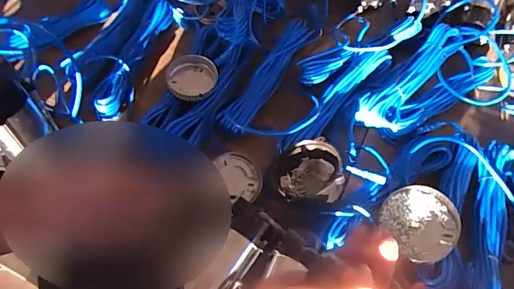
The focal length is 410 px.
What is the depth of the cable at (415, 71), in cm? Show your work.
Opposite edges: (365, 125), (461, 33)
Physical size ≈ 29.5 cm
Size in the image = sqrt((461 - 365)^2 + (125 - 33)^2) = 133 px
Depth = focal length * physical size / size in the image = 410 * 29.5 / 133 = 90.9 cm
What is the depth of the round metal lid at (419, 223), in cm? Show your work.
Opposite edges: (378, 224), (461, 224)
Physical size ≈ 15.2 cm
Size in the image = 461 - 378 = 83 px
Depth = focal length * physical size / size in the image = 410 * 15.2 / 83 = 75.1 cm
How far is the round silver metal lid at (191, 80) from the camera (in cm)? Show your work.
Opposite edges: (165, 77), (218, 77)
Physical size ≈ 11.3 cm
Size in the image = 218 - 165 = 53 px
Depth = focal length * physical size / size in the image = 410 * 11.3 / 53 = 87.4 cm
